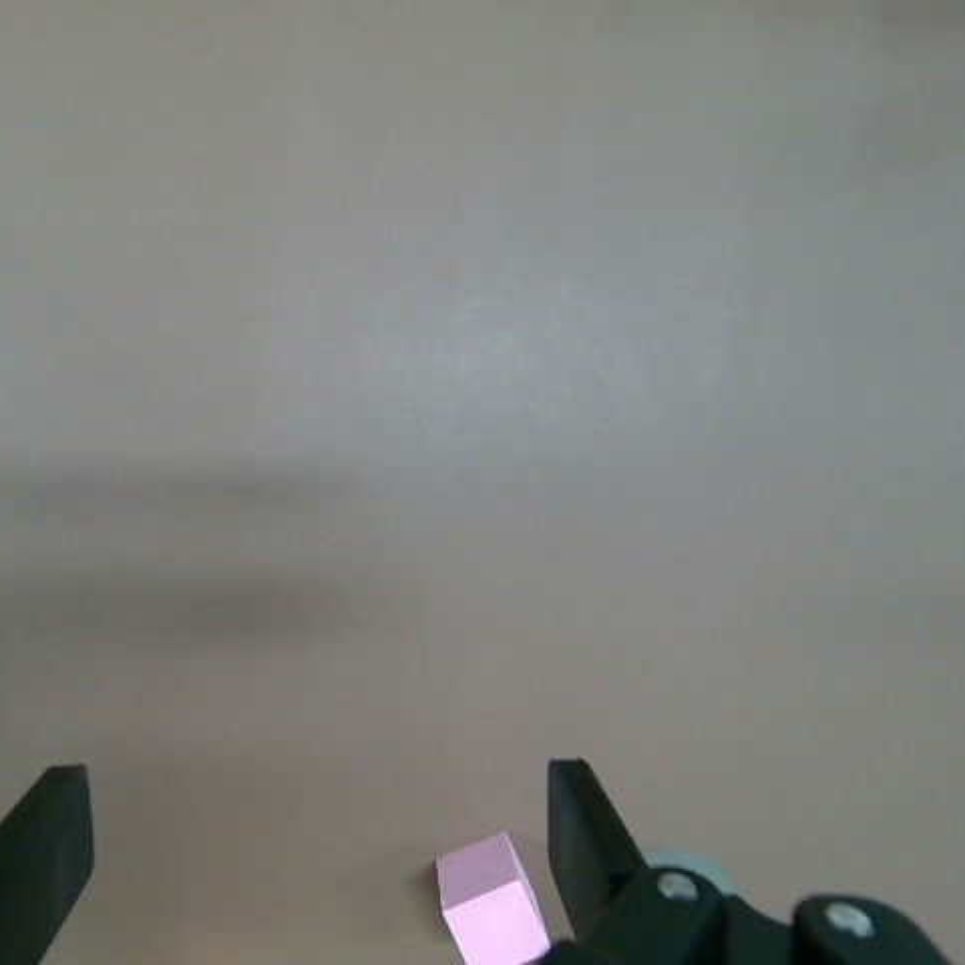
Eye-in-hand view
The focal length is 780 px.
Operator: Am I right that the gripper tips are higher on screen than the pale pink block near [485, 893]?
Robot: Yes
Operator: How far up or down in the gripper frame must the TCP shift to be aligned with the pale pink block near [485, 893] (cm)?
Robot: Down by 26.7cm
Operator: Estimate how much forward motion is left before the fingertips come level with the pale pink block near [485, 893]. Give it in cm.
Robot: 34.6cm
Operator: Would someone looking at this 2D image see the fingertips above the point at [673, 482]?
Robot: No
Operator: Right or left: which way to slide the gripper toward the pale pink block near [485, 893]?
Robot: Right
